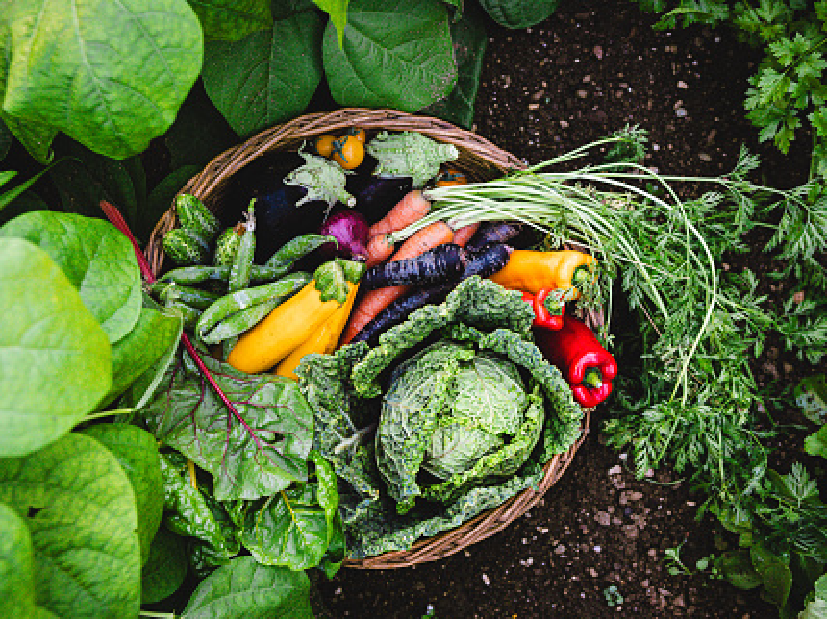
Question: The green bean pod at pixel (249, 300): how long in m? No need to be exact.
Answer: 0.11

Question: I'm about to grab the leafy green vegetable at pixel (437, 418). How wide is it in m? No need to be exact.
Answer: 0.23

